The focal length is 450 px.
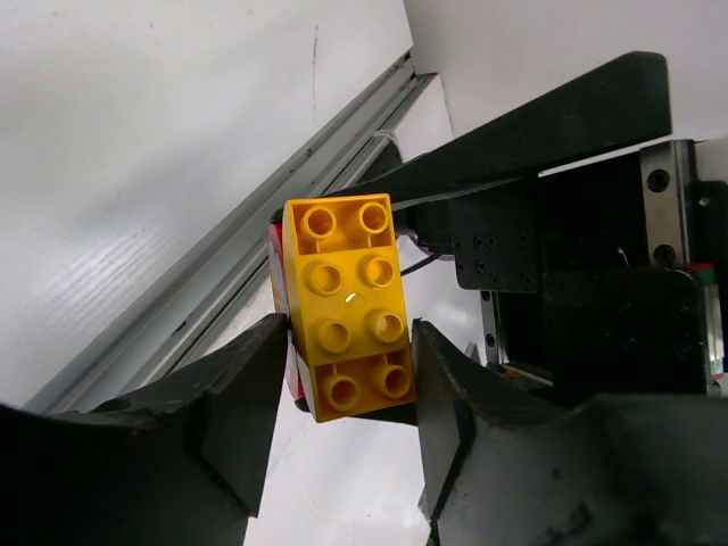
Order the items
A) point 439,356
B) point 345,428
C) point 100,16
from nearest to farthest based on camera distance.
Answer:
point 439,356
point 100,16
point 345,428

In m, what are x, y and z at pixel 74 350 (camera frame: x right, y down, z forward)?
(-0.173, 0.044, 0.264)

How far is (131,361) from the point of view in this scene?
30.0cm

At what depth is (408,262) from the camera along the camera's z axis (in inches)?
25.18

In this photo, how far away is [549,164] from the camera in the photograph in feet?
0.41

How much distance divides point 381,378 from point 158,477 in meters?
0.07

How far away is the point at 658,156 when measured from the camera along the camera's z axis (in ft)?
0.40

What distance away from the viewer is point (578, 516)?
0.130 feet

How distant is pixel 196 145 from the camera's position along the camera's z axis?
0.33 metres

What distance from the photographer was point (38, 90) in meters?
0.24

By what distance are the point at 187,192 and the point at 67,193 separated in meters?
0.08

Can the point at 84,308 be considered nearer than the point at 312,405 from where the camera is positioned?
No

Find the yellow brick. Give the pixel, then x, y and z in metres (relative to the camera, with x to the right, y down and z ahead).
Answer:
[347,307], at (-0.005, 0.009, 0.126)

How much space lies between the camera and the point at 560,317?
0.15 meters

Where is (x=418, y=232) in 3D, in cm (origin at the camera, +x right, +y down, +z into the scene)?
(5.8, -4.8, 47.9)

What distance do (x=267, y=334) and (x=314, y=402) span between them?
23mm

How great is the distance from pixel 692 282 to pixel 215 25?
357 mm

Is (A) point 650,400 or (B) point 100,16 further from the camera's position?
(B) point 100,16
